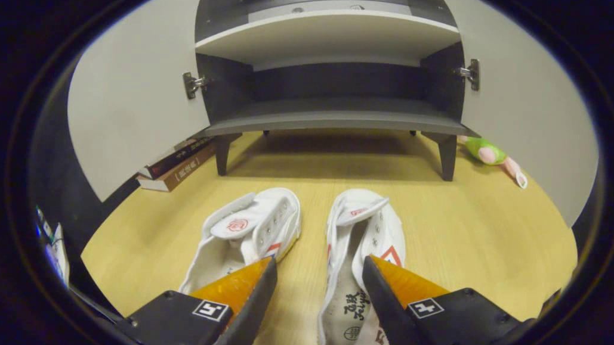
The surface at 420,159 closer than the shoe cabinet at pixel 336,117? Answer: No
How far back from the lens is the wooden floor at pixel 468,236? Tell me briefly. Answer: Measured from the camera, the wooden floor at pixel 468,236 is 0.179 metres away.
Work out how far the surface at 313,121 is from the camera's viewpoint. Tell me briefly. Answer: Measured from the camera, the surface at 313,121 is 0.257 metres away.
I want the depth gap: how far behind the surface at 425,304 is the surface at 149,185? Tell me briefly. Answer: Depth-wise, the surface at 149,185 exceeds the surface at 425,304 by 0.311 metres.
